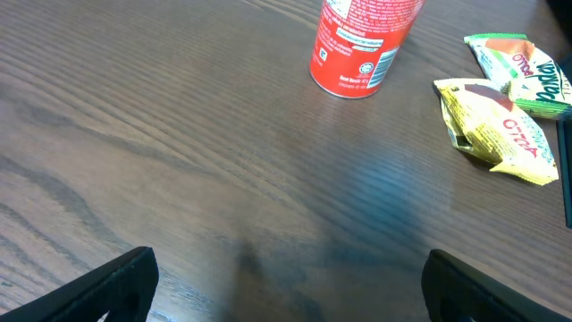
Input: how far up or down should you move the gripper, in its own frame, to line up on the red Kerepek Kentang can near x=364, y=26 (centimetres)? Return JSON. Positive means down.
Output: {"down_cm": -6.8}
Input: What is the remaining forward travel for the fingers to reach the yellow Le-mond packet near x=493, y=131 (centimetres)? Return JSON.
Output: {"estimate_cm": 12.6}
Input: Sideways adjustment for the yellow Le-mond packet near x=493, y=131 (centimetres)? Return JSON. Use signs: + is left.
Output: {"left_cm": -15.0}
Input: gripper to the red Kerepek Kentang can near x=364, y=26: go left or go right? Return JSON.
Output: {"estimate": "right"}
